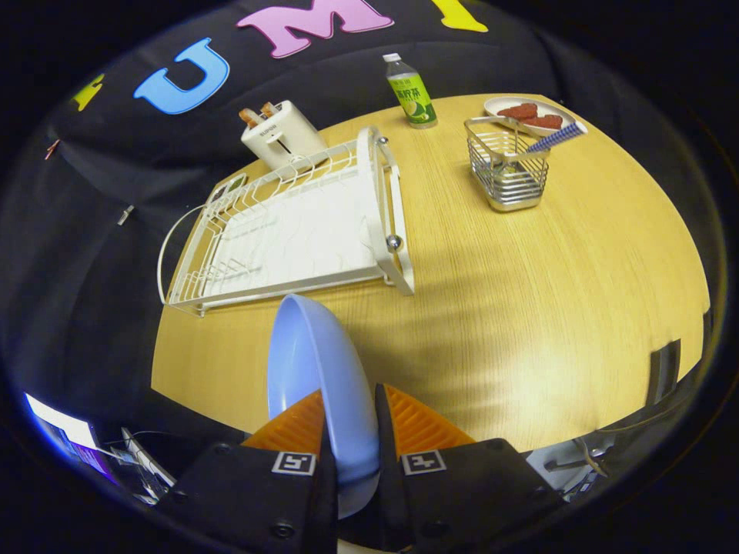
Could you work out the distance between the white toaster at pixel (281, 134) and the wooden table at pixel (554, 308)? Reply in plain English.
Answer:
About 519 mm, straight-line.
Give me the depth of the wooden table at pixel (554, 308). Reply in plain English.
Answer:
208 mm or so.
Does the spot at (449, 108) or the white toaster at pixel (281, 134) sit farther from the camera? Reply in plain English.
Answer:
The spot at (449, 108), I'd say.
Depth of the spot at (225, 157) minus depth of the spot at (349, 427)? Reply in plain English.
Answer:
The spot at (225, 157) sits 610 mm further back.
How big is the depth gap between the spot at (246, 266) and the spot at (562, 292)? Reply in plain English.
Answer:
My estimate is 201 mm.
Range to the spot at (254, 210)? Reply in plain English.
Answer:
About 488 mm from the camera.
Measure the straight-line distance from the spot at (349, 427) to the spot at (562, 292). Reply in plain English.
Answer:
That's roughly 254 mm.
